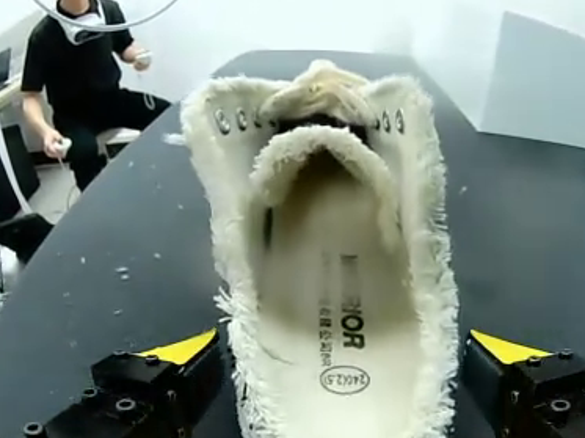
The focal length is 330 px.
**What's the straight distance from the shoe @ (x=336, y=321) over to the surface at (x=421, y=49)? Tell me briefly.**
Around 58 centimeters.

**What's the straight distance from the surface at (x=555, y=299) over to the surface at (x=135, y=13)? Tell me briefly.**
Around 168 centimeters.

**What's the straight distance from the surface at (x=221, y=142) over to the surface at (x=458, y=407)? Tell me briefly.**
Around 14 centimeters.

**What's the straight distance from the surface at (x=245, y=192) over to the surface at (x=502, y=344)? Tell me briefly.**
Around 10 centimeters.

